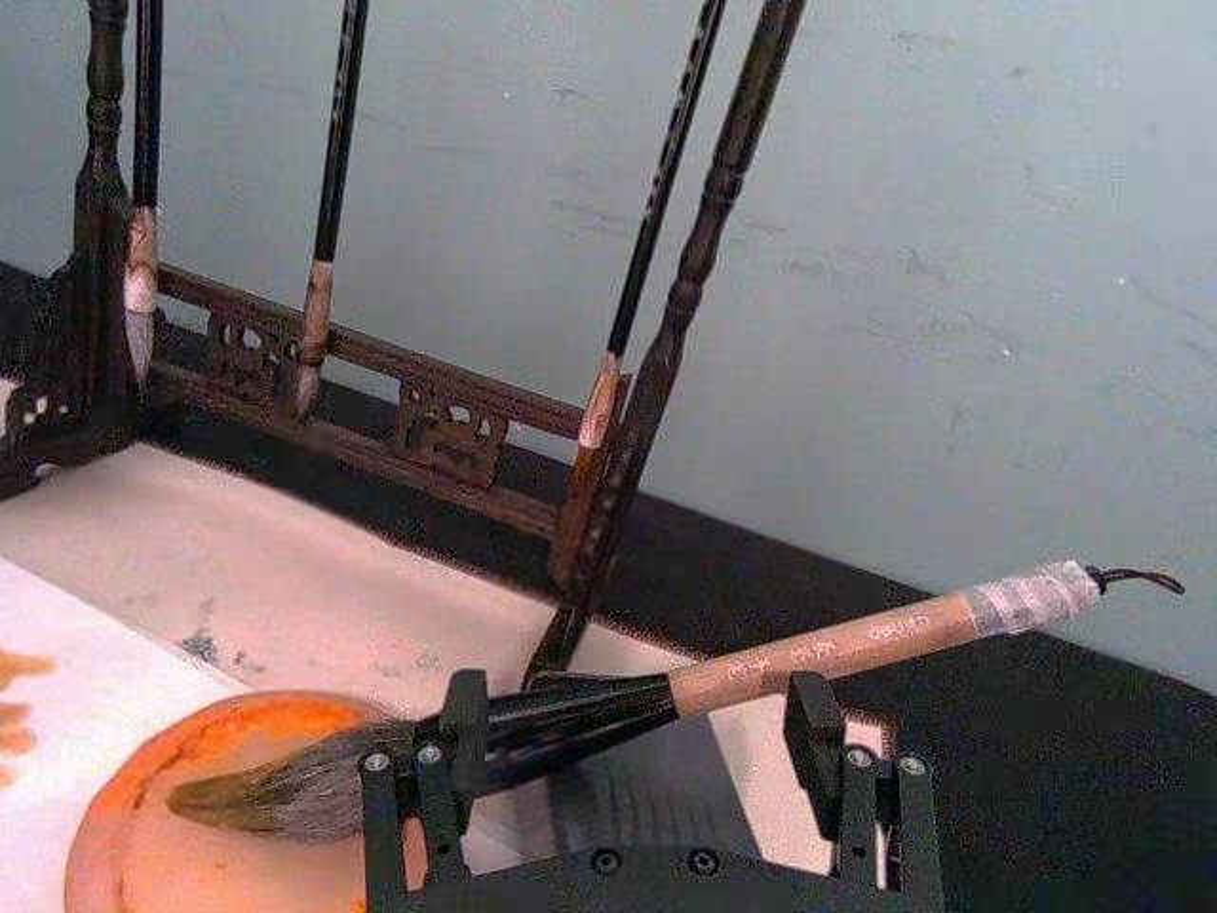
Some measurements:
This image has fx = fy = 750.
how long is the pale tape wrap at [1050, 594] actually, not in the image
Measure in cm. Round it. Answer: ~3 centimetres.
Quick one: depth of the brush at [301, 797] (cm)? Round it. Answer: ~20 centimetres.
Before I pick it up, is the pale tape wrap at [1050, 594] wider than 3 centimetres? (Y/N) Answer: N.
